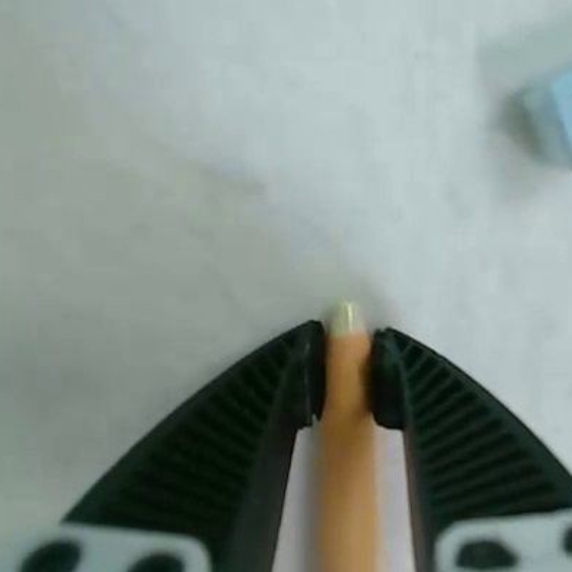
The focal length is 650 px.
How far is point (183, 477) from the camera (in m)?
0.09
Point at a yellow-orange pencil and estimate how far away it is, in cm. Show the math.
Location: (349, 525)
Edge pixels: (322, 449), (373, 449)
Size in the image = 373 - 322 = 51 px
Actual size: about 1.1 cm
Distance from the camera = focal length * actual size / size in the image = 650 * 1.1 / 51 = 14.0 cm
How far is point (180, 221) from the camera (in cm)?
12.7
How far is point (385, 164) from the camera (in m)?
0.13
